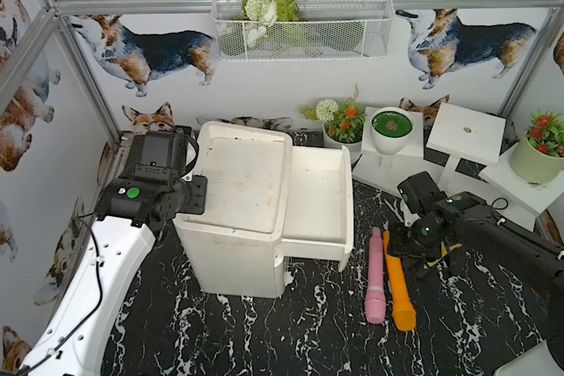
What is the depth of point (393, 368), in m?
0.816
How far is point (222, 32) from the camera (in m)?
0.908
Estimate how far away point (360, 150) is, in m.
0.990
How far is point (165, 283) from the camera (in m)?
0.932
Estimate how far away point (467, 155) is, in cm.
87.6
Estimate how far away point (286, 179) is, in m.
0.812
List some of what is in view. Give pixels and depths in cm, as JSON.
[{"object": "white cup green inside", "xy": [391, 128], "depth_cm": 92.6}, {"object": "green pot red flowers", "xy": [537, 158], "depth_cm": 84.4}]
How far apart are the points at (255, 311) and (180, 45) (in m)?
0.682
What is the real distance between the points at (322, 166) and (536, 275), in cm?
50.3
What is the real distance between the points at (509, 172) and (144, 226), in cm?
81.8
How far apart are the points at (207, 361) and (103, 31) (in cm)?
81.2
